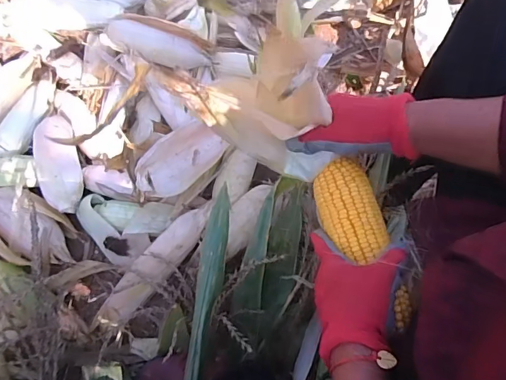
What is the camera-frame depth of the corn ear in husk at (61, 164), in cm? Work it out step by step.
Edges: (47, 116), (67, 213)
True size across the line of sight ≈ 17.3 cm
Size in the image = sqrt((67 - 47)^2 + (213 - 116)^2) = 99 px
Focal length ≈ 410 px
Depth = focal length * true size / size in the image = 410 * 17.3 / 99 = 71.6 cm
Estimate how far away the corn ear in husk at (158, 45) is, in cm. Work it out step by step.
Edges: (104, 28), (211, 61)
True size across the line of sight ≈ 20.7 cm
Size in the image = sqrt((211 - 104)^2 + (61 - 28)^2) = 112 px
Depth = focal length * true size / size in the image = 410 * 20.7 / 112 = 75.8 cm
